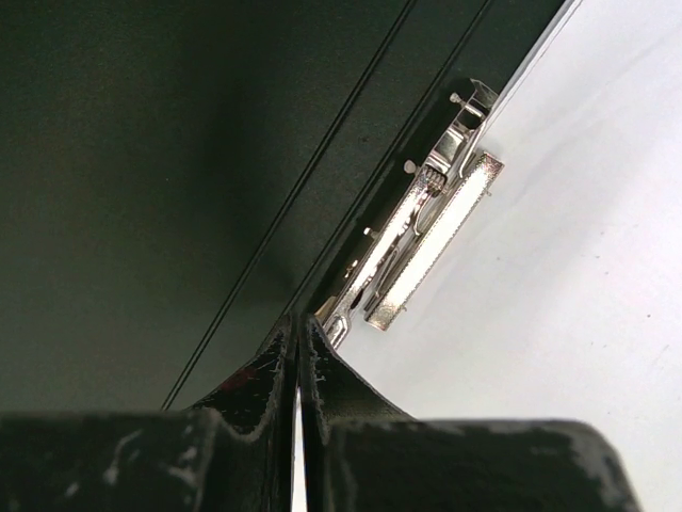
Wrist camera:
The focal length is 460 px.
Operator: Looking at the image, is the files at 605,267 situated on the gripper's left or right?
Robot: Right.
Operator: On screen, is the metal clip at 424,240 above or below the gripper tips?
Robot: In the camera image, the metal clip at 424,240 is above the gripper tips.
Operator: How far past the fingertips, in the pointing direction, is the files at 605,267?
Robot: Looks like 30 millimeters.
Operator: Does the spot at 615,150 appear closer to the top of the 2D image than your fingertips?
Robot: Yes.
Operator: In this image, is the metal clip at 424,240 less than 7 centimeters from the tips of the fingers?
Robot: yes
